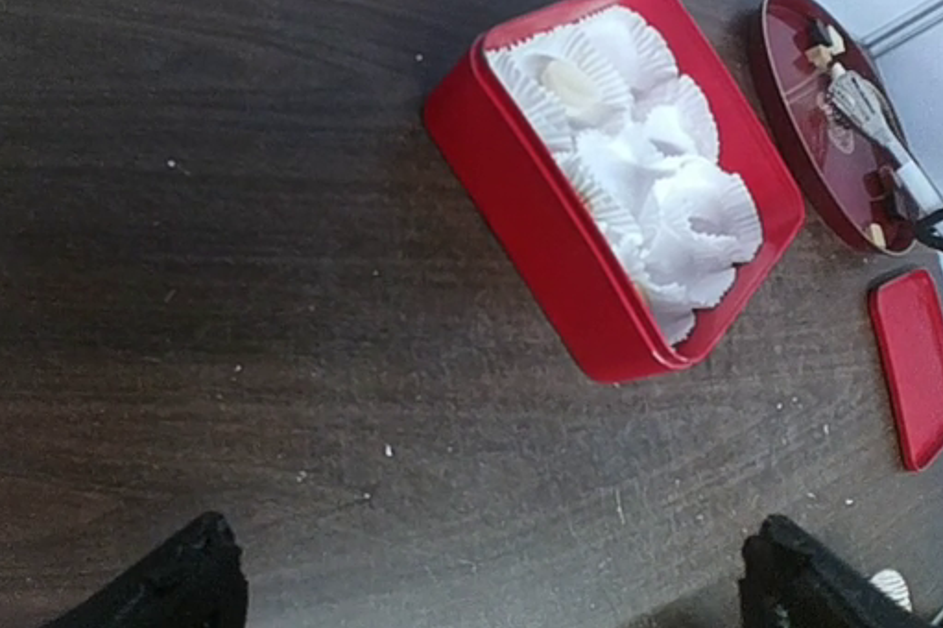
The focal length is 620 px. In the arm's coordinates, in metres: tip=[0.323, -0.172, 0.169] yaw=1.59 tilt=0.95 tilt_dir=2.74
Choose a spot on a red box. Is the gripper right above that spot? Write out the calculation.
Red box: pixel (528, 200)
Spot straight below the gripper: (291, 512)
Error right in the image: about 0.086 m
Error up in the image: about 0.140 m
Image right, in the arm's axes = (cos(yaw), sin(yaw)) = (cos(1.59), sin(1.59)) = (-0.019, 1.000)
Image up, in the arm's axes = (-sin(yaw), cos(yaw)) = (-1.000, -0.019)
Move = error right * image right + error up * image up = 0.086 * (-0.019, 1.000) + 0.140 * (-1.000, -0.019) = (-0.142, 0.083) m
Goal = tip + move = (0.323, -0.172) + (-0.142, 0.083) = (0.181, -0.089) m
Length of the move = sqrt((-0.142)^2 + 0.083^2) = 0.164 m
Lined up (within 0.02 m)? 0.164 >= 0.02, so no
